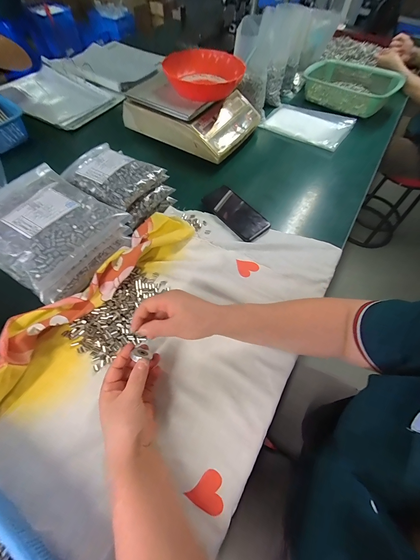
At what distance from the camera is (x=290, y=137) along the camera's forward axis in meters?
0.74

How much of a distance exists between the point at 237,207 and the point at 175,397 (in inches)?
16.03

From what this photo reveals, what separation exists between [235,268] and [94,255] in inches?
10.39

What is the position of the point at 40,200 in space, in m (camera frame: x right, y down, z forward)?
(-0.285, -0.133, 0.403)

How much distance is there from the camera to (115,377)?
1.042 ft

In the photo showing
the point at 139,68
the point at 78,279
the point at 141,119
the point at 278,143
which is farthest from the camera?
the point at 139,68

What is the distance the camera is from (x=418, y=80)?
77.3 centimetres

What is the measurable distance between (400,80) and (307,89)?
0.28 meters

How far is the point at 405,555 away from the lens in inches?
5.40

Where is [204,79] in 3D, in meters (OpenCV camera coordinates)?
(-0.015, -0.556, 0.667)

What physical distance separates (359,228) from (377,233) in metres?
0.17

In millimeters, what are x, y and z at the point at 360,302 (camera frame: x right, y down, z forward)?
(220, 33, 350)

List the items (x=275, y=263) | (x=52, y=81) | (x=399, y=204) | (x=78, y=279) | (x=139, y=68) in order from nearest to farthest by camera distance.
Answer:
1. (x=78, y=279)
2. (x=275, y=263)
3. (x=52, y=81)
4. (x=139, y=68)
5. (x=399, y=204)

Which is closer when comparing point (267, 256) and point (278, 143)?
point (267, 256)

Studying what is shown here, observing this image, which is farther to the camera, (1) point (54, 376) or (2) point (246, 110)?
(2) point (246, 110)

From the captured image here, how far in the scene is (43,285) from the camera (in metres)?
0.36

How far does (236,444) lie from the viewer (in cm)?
33.5

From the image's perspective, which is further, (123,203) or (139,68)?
(139,68)

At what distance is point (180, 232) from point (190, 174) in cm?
34.2

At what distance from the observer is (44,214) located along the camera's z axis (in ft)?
1.29

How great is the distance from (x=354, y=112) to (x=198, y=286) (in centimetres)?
82.4

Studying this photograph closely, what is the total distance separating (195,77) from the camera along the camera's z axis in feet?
2.22

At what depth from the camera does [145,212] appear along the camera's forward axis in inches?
19.99
